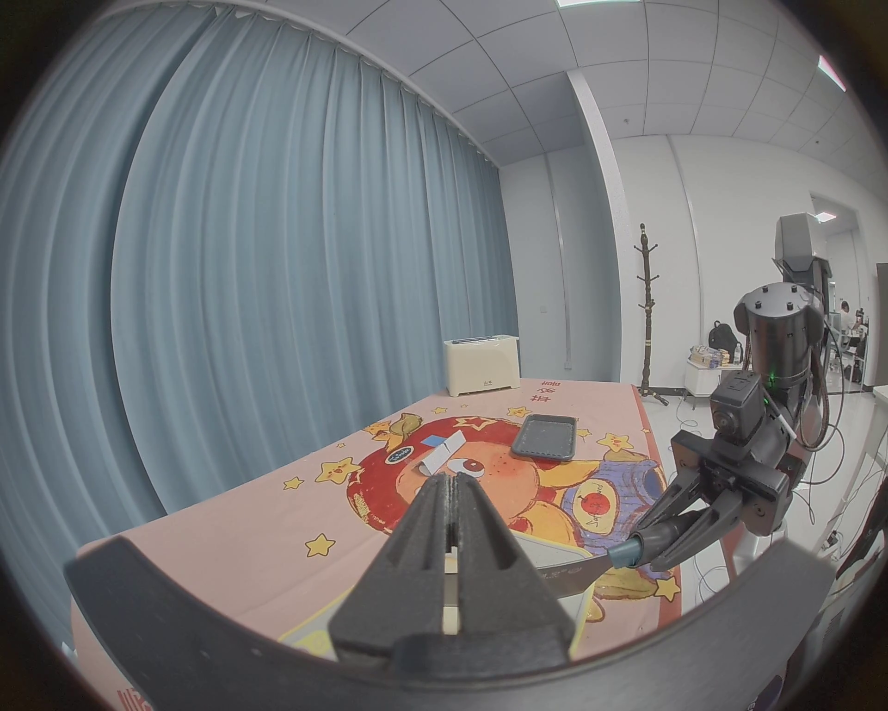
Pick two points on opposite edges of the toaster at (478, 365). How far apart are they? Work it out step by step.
Real span: about 22.2 cm
Endpoints: (445, 369), (518, 361)
Span in pixels = sqrt((518 - 445)^2 + (369 - 361)^2) = 73 px
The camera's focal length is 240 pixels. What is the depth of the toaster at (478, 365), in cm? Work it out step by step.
Distance = focal length * real span / span in pixels = 240 * 22.2 / 73 = 73.0 cm
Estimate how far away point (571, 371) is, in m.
2.578
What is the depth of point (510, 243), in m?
2.680
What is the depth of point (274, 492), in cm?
30.4
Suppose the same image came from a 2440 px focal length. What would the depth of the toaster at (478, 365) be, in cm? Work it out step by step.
Distance = focal length * real span / span in pixels = 2440 * 22.2 / 73 = 742.0 cm
